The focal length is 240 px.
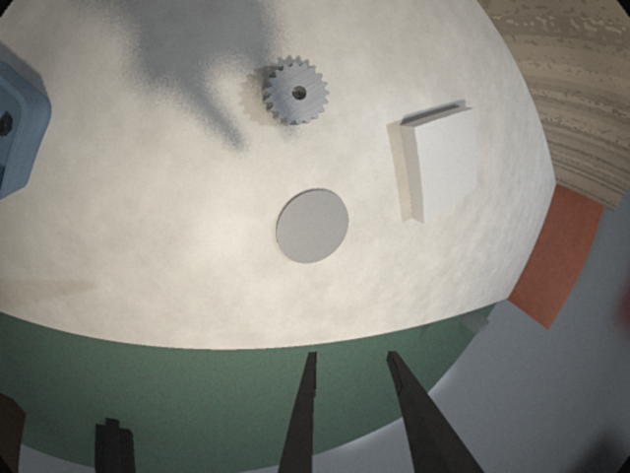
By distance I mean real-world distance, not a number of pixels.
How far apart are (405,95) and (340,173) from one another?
14.1cm

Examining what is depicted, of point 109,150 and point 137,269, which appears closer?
point 109,150

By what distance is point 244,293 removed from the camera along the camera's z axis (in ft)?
0.917

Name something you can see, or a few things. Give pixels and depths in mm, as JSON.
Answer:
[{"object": "box", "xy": [440, 161], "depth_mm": 290}, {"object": "gear", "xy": [305, 92], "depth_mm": 192}, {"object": "coaster", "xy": [312, 226], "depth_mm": 275}]

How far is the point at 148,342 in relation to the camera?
24.6 cm

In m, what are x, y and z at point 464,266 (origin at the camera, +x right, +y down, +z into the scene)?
(0.375, 0.076, 0.516)

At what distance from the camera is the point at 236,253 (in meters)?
0.254

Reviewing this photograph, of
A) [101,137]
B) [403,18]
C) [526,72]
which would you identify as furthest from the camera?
[526,72]

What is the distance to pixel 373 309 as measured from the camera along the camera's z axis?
0.409 meters

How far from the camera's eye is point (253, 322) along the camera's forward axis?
30.5 cm

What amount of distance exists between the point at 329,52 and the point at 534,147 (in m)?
0.762

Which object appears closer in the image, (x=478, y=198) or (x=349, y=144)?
(x=349, y=144)

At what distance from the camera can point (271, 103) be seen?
0.624 ft

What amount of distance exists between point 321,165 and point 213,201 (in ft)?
0.395

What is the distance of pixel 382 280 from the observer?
1.252ft

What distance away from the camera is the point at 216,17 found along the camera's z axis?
139 mm

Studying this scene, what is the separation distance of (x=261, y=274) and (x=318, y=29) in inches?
11.24

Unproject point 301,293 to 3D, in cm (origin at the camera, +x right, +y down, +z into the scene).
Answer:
(-1.8, 7.7, 31.8)
